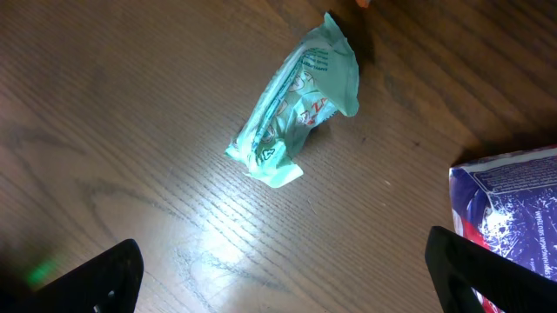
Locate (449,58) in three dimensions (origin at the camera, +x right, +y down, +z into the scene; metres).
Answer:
(0.118, -0.066, 0.190)

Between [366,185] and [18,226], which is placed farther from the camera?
[18,226]

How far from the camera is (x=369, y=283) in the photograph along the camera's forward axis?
0.235 meters

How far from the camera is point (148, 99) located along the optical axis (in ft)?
0.769

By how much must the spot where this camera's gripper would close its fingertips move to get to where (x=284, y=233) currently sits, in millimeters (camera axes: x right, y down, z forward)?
(7, 31, 144)

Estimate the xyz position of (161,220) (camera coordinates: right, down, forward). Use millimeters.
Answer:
(-104, 59, 257)

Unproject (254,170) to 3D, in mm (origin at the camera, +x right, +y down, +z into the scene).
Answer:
(-14, 10, 180)

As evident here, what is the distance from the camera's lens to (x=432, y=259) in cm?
9.2

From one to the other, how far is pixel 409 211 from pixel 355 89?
0.112 metres

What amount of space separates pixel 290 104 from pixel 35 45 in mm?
235

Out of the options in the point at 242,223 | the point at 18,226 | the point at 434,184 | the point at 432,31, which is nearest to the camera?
the point at 432,31

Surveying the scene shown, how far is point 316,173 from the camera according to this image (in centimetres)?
22.3

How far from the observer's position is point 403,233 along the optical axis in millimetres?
221

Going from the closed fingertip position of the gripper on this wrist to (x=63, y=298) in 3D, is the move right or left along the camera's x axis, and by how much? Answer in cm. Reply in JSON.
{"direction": "left", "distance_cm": 4.8}

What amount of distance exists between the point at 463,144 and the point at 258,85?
155 mm

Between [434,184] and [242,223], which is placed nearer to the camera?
[434,184]

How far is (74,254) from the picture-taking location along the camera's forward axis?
0.283 m

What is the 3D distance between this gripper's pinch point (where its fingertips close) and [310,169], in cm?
13.3

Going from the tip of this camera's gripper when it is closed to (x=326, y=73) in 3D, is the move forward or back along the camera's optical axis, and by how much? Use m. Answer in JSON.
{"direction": "forward", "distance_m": 0.067}

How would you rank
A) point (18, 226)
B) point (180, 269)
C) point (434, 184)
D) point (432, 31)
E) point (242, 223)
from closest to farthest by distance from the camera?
point (432, 31) → point (434, 184) → point (242, 223) → point (180, 269) → point (18, 226)

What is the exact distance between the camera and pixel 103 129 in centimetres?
24.8

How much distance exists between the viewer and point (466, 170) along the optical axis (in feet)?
0.595

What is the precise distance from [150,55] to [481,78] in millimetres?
245

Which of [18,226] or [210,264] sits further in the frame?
[18,226]

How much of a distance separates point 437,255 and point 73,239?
321mm

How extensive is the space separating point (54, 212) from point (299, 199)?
244mm

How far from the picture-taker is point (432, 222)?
0.215m
